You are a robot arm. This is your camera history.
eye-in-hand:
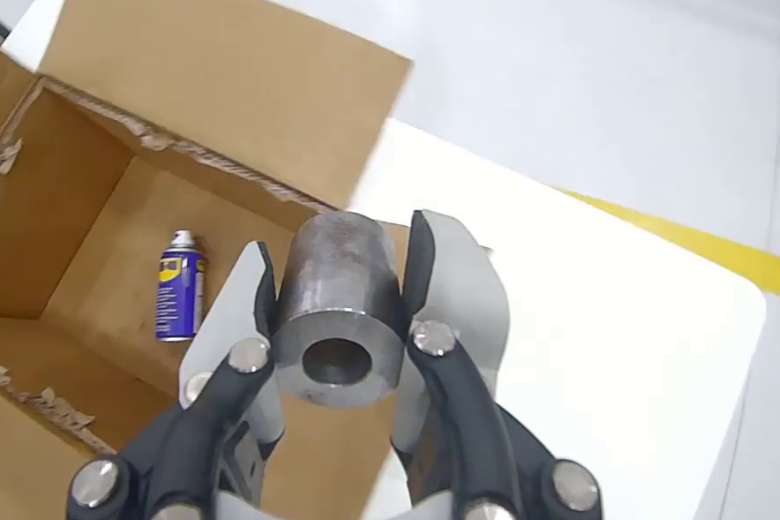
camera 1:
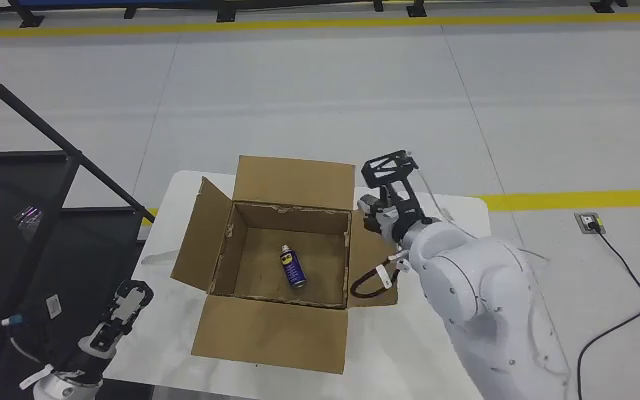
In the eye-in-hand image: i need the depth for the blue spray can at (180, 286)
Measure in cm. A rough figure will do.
43 centimetres
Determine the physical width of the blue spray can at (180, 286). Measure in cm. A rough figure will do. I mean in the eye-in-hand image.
4 centimetres
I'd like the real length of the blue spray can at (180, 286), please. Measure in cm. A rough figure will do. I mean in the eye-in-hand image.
11 centimetres
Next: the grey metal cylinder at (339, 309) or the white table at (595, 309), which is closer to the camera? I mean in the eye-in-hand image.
the grey metal cylinder
